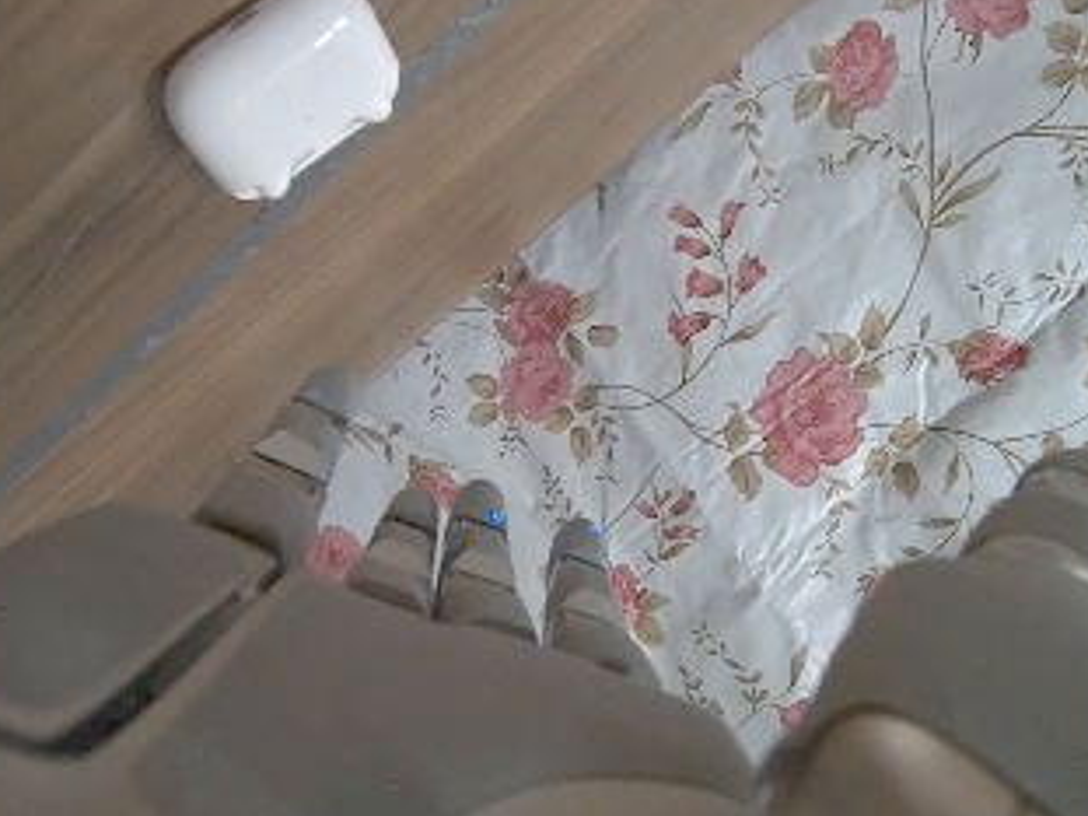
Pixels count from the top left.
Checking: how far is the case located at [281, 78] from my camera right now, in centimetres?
About 20.2 centimetres.
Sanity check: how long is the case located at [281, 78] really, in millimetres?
around 60 millimetres
